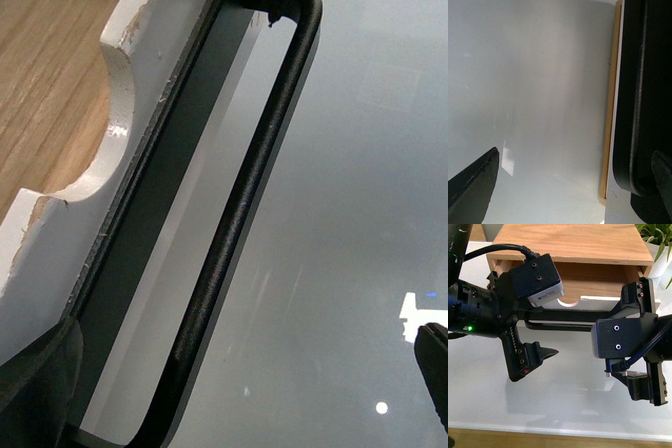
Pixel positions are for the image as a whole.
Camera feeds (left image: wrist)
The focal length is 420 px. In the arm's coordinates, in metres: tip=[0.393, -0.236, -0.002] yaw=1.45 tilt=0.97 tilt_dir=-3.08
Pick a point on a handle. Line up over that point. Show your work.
Handle: at (241, 218)
Going straight down, the gripper lands at: (288, 398)
Gap right in the picture ≈ -0.001 m
Gap up in the picture ≈ 0.032 m
Picture right, in the arm's axes = (cos(yaw), sin(yaw)) = (cos(1.45), sin(1.45)) = (0.121, 0.993)
Picture up, in the arm's axes = (-sin(yaw), cos(yaw)) = (-0.993, 0.121)
Move = gap right · picture right + gap up · picture up = -0.001 · (0.121, 0.993) + 0.032 · (-0.993, 0.121) = (-0.032, 0.003) m
New position = tip + move = (0.393, -0.236) + (-0.032, 0.003) = (0.361, -0.233) m
Distance to move = √((-0.032)² + 0.003²) = 0.032 m
Lined up before the move (within 0.02 m)? 0.032 ≥ 0.02, so no
